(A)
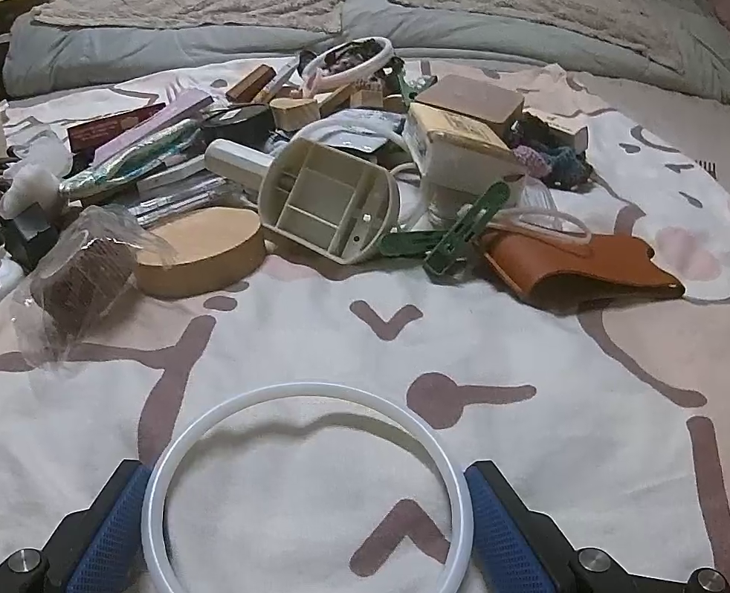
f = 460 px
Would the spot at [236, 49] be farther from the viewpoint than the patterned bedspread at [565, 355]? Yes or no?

yes

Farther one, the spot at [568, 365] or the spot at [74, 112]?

spot at [74, 112]

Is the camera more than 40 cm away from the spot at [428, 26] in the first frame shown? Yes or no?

yes

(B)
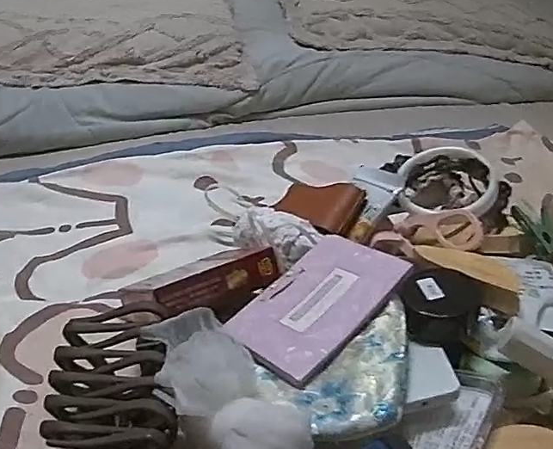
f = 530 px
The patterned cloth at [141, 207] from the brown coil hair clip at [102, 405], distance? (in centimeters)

30.5

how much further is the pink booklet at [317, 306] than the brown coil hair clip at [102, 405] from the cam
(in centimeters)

6.9

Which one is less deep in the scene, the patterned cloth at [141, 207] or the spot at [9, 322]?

spot at [9, 322]

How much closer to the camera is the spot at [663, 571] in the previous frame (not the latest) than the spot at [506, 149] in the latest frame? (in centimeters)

57.8

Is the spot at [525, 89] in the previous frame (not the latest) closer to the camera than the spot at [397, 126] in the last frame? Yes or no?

yes

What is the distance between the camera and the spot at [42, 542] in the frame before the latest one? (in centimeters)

9.0

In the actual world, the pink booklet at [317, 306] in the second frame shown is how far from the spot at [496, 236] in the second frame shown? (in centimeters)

15.9

